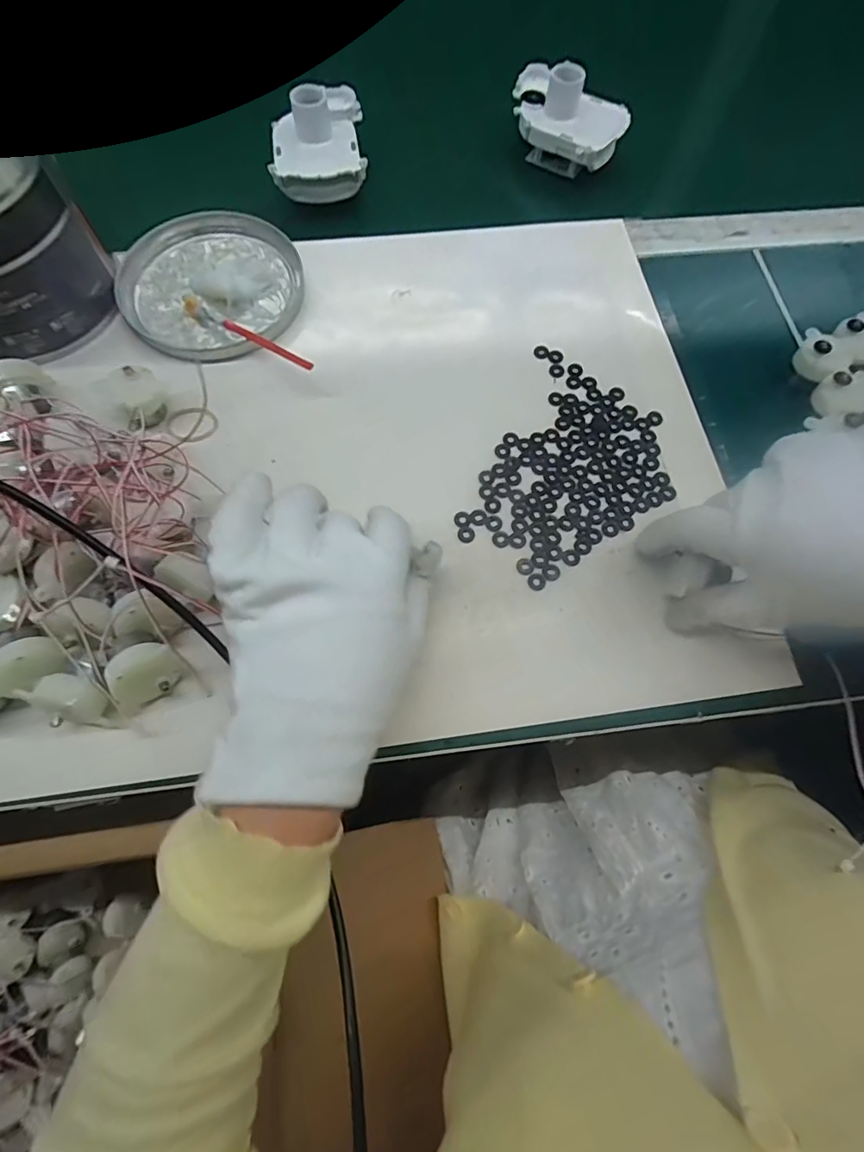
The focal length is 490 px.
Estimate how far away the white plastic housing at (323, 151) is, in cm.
39.0
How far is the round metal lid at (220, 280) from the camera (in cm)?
36.8
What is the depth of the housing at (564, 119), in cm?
41.0
